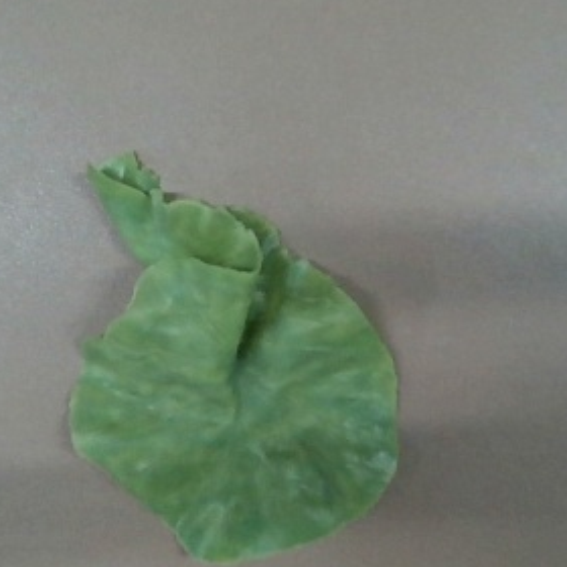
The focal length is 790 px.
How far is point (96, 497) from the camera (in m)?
0.280
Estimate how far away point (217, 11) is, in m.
0.263
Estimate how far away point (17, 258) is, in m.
0.269
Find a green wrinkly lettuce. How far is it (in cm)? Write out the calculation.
Pixel: (237, 395)
Opposite edges: (109, 471), (301, 259)
Span in pixels = √((301 - 109)² + (471 - 259)²) = 286 px
Real span ≈ 9.9 cm
Distance = focal length × real span / span in pixels = 790 × 9.9 / 286 = 27.3 cm
